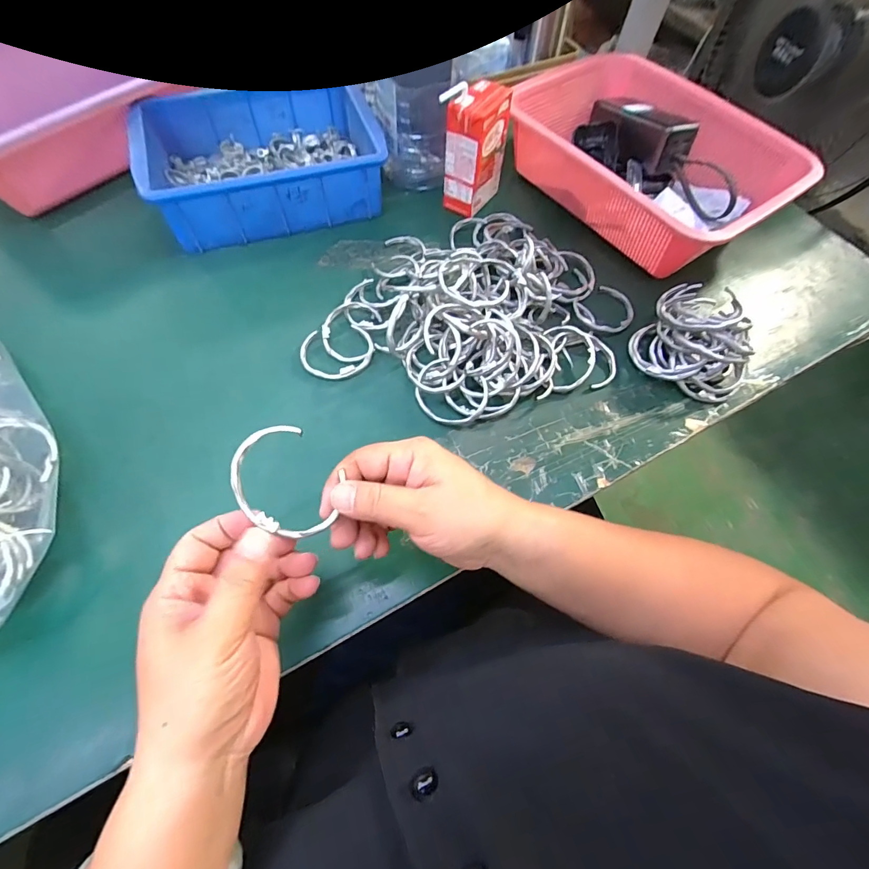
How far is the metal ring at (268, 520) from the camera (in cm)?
23.9
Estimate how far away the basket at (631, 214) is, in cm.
47.9
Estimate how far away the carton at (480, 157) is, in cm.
46.1
